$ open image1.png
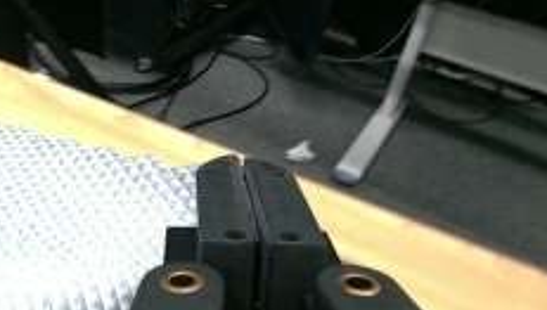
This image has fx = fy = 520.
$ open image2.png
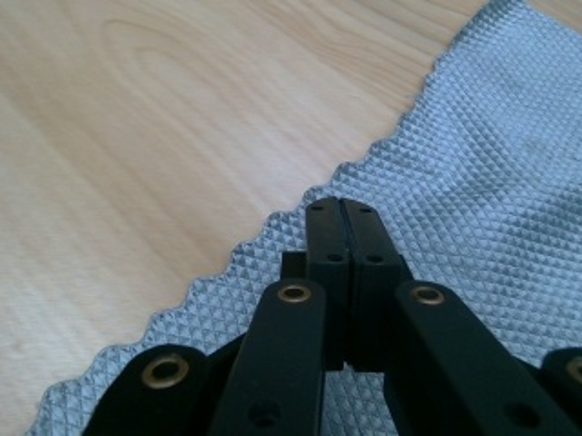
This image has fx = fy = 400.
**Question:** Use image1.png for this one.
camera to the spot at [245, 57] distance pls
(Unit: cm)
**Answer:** 184 cm

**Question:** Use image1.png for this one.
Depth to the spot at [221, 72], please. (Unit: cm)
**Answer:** 174 cm

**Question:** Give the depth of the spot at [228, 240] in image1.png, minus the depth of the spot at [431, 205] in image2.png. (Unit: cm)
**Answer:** -2 cm

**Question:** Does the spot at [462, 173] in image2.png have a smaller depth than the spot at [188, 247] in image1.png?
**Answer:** no

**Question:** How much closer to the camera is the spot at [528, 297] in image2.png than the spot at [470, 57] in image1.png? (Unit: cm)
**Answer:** 137 cm

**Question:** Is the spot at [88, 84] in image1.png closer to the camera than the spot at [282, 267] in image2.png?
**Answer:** no

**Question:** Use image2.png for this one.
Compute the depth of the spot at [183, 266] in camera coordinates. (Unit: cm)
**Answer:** 11 cm

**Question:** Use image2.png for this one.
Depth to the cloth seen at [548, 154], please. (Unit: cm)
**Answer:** 11 cm

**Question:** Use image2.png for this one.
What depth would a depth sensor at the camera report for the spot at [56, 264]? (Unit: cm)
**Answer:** 11 cm

